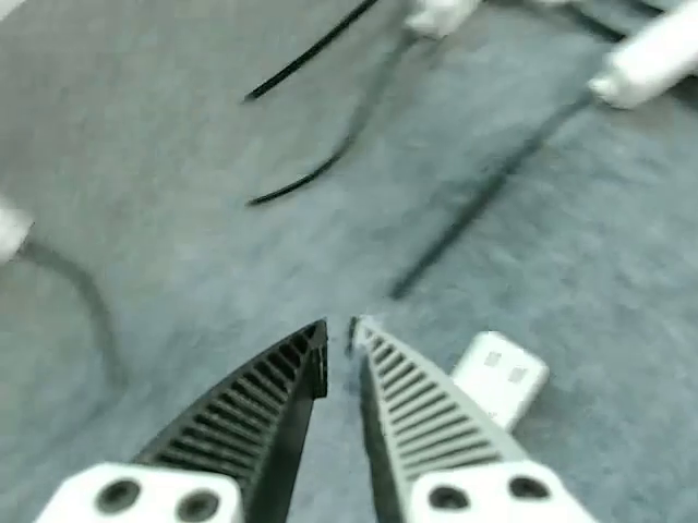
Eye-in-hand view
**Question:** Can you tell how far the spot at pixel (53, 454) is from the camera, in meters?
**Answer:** Maybe 0.273 m.

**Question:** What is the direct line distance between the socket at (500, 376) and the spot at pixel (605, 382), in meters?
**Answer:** Looks like 0.048 m.

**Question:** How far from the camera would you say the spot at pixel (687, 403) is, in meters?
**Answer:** The spot at pixel (687, 403) sits about 0.199 m away.

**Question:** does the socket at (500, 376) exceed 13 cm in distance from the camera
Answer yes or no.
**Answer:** yes

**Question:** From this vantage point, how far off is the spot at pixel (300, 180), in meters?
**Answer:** I'd estimate 0.263 m.

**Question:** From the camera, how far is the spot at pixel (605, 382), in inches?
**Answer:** It's about 8.2 in away.

